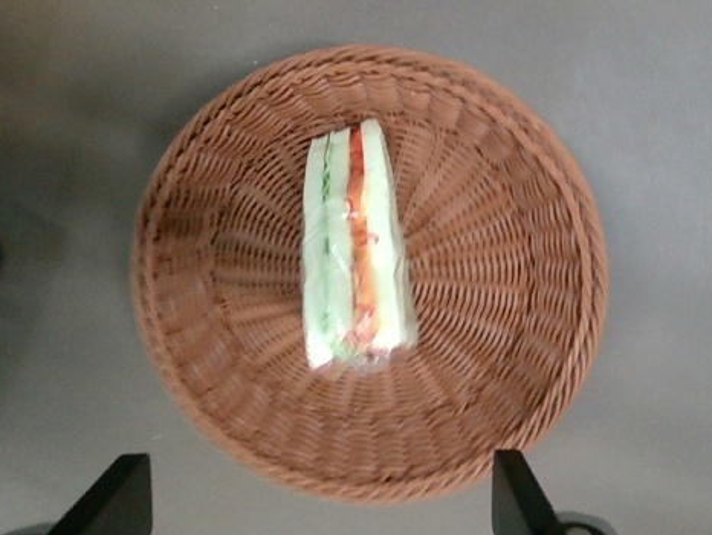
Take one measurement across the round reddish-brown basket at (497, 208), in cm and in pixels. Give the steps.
Actual span: about 29.0 cm
Opposite edges: (179, 401), (559, 145)
Span in the image = sqrt((559 - 179)^2 + (401 - 145)^2) = 458 px
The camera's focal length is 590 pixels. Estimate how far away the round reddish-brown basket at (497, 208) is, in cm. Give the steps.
Distance = focal length * actual span / span in the image = 590 * 29.0 / 458 = 37.4 cm
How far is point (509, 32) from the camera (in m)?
0.382
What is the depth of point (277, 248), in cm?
40.2
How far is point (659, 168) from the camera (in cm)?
39.7
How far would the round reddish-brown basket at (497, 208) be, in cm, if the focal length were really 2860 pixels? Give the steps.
Distance = focal length * actual span / span in the image = 2860 * 29.0 / 458 = 181.1 cm
